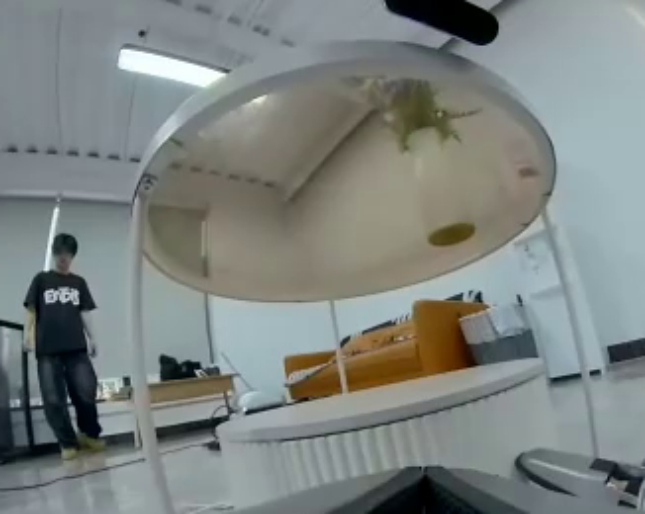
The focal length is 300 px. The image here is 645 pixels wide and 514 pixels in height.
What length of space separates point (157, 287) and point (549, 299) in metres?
3.59

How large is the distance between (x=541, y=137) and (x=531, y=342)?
1.25 meters

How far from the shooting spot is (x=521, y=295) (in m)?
1.24

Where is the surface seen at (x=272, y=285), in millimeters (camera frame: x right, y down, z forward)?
(-95, 52, 582)

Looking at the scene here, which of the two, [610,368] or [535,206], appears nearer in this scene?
[535,206]

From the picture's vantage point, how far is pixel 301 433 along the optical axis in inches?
8.41

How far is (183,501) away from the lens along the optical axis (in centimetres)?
61.7

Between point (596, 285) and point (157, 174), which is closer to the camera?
point (157, 174)

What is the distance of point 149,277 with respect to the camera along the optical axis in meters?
3.30

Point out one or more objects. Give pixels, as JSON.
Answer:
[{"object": "ribbed wall", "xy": [376, 449]}]

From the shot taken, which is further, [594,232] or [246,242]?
[594,232]

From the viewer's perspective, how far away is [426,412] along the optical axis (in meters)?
0.20

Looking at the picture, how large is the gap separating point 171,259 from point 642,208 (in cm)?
189.2

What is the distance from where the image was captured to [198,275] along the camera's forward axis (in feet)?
1.66

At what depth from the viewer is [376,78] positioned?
0.686 ft

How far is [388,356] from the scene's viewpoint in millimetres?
1493

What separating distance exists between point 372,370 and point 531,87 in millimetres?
2127

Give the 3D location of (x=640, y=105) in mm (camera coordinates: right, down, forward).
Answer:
(1627, -985, 1022)
